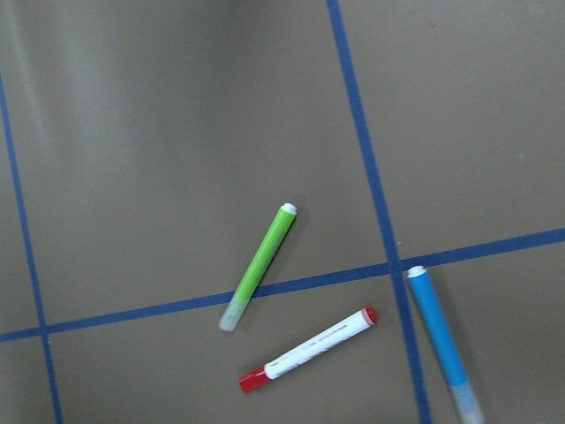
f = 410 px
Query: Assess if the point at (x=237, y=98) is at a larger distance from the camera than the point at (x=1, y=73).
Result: No.
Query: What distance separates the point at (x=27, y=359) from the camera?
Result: 48.0 cm.
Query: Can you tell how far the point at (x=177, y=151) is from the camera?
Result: 41.4 cm.
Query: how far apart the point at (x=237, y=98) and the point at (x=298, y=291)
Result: 19.3 cm.
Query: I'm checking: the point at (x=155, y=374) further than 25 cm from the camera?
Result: Yes.
